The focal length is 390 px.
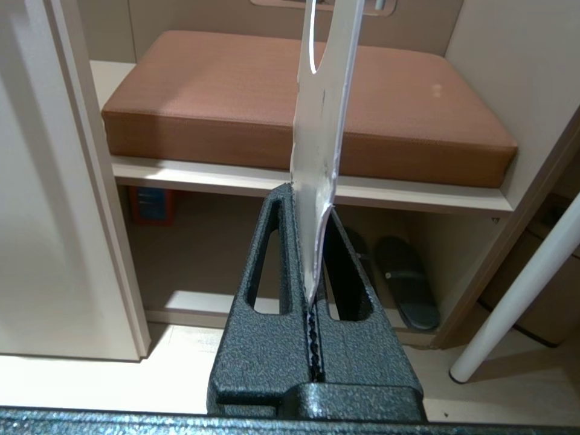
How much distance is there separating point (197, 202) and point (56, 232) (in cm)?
56.5

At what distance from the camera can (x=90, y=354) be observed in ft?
2.601

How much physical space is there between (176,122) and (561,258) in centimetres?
64.5

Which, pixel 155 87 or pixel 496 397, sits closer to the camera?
pixel 155 87

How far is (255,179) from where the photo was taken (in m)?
0.661

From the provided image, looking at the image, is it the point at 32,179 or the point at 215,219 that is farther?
the point at 215,219

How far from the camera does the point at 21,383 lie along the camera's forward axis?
75.3 cm

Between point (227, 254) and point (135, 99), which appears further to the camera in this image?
point (227, 254)

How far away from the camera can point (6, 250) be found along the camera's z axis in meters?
0.594

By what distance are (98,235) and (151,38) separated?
615mm

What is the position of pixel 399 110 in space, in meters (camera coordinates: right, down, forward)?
(0.191, -0.188, 0.703)

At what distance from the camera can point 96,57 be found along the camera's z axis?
0.983m

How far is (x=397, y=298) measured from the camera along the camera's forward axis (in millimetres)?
933

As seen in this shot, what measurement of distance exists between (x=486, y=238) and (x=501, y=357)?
1.260 ft

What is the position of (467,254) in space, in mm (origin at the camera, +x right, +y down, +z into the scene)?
(352, 74, 801)

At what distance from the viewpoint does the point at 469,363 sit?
0.840 meters

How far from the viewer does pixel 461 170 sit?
2.262 ft
